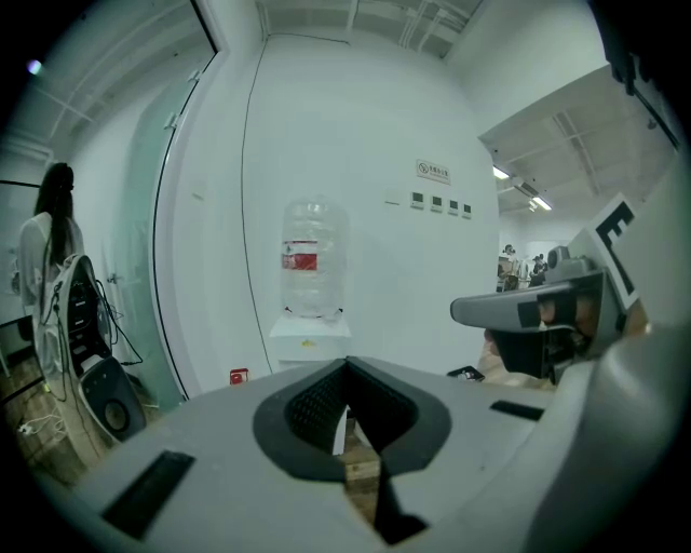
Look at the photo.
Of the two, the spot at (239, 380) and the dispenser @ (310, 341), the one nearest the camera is the dispenser @ (310, 341).
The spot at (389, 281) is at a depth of 0.853 m.
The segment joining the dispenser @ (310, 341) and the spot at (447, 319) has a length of 0.903 m.
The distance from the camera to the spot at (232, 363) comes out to 0.732 m.
